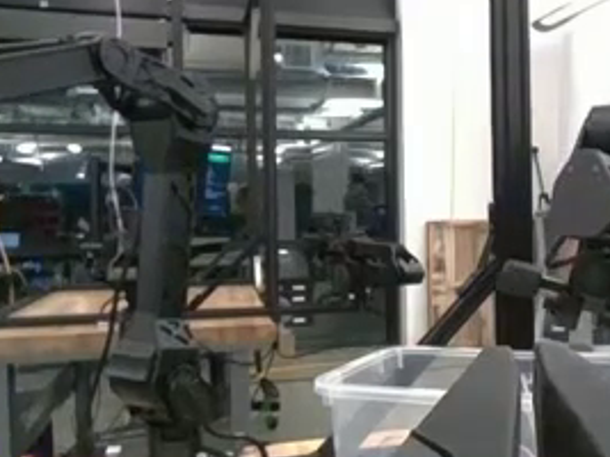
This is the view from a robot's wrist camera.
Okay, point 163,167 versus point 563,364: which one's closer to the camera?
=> point 563,364
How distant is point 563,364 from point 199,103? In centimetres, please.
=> ~69.4 cm
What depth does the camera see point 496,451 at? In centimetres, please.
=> ~6.8 cm
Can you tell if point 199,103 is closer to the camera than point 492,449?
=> no
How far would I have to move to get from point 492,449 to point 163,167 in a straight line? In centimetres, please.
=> ~69.9 cm
